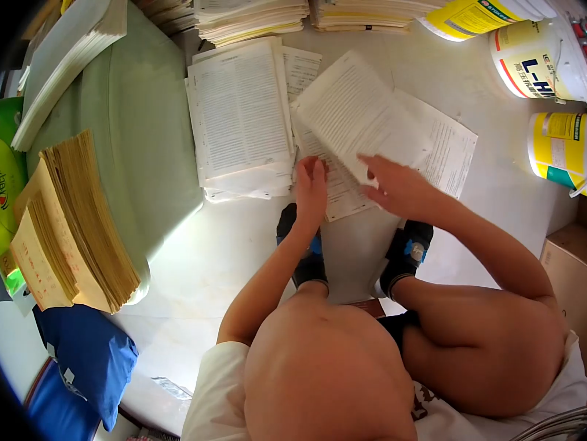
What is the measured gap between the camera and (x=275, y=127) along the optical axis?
46.0cm

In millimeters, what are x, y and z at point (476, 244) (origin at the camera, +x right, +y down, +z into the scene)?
(270, 37, 251)

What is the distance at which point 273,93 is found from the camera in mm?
436

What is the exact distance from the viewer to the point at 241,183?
1.673 feet

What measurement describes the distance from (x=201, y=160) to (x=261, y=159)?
149 mm

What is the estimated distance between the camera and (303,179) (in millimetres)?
429

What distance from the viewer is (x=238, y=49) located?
405 mm

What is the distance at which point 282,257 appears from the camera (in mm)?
387

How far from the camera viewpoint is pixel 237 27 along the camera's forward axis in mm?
307

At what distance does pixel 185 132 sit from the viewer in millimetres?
454

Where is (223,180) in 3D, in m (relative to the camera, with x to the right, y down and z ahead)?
(-0.166, -0.093, 0.507)

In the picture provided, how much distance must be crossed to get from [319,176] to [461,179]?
0.434 metres

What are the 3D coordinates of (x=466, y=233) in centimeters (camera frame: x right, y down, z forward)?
(25.4, 2.0, 25.9)

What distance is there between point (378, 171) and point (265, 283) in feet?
0.840

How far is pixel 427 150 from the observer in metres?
0.474

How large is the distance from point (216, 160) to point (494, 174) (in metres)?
0.925

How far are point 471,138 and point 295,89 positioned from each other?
506mm
